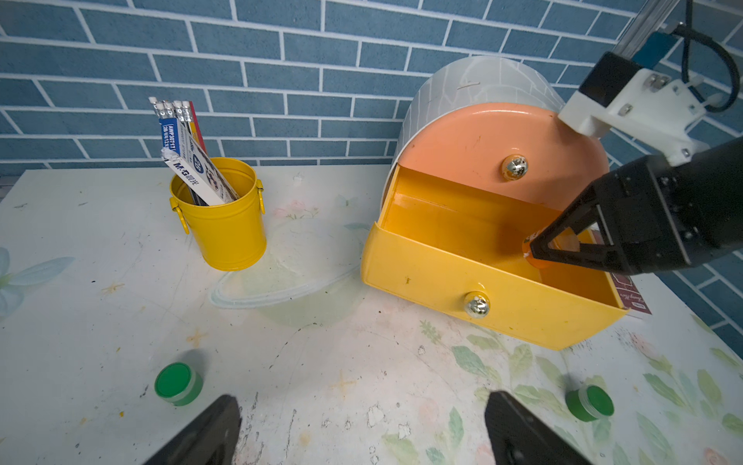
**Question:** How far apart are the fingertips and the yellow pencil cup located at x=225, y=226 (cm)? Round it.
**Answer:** 29

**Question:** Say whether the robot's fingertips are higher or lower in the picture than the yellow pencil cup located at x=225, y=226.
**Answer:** lower

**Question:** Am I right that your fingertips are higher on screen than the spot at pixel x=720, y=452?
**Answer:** yes

